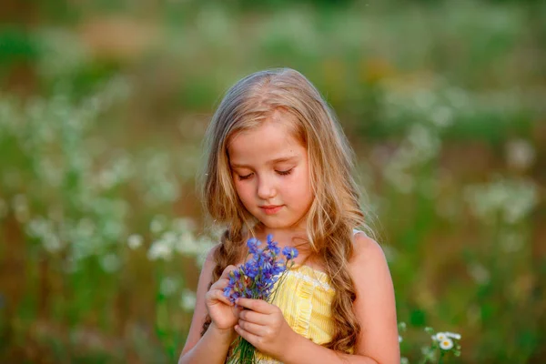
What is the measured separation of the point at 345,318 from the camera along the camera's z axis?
2.22 meters

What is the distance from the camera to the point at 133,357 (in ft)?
13.0

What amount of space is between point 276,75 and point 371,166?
532 centimetres

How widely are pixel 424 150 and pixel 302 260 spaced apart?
3019 millimetres

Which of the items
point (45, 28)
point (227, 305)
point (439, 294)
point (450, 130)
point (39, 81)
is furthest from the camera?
point (45, 28)

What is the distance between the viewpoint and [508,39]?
12617 mm

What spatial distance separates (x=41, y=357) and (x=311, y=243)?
2.16 metres

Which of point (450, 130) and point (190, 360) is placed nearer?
point (190, 360)

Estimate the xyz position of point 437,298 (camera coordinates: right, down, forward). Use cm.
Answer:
(96, 68, 482)

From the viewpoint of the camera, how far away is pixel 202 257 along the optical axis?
2836mm

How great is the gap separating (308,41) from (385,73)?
6.22 ft

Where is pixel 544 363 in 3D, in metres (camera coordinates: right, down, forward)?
(1.31, 0.87, 3.99)

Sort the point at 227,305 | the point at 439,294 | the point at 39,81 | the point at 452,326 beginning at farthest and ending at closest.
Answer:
the point at 39,81
the point at 439,294
the point at 452,326
the point at 227,305

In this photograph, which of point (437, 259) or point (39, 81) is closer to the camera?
point (437, 259)

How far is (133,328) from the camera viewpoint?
13.4 ft

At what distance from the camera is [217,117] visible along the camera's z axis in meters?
2.34

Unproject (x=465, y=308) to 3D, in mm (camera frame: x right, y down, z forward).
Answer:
(936, 617, 4027)

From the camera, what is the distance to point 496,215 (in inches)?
210

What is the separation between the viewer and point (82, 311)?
419 centimetres

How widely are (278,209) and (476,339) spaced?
7.24 ft

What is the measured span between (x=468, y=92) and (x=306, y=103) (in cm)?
837

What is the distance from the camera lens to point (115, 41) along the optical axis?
13.8 meters
